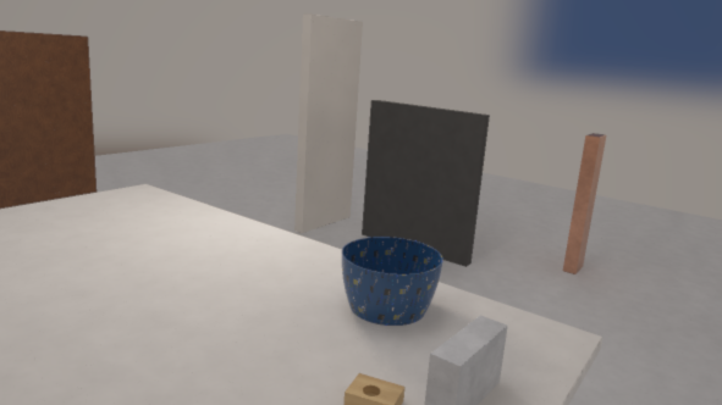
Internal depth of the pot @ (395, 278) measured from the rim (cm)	11 cm
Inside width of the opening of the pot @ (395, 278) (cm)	20 cm
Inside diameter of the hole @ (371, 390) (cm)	3 cm
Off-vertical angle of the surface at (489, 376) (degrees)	0°
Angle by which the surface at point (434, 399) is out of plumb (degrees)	0°
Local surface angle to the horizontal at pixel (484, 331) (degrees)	0°
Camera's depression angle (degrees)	16°
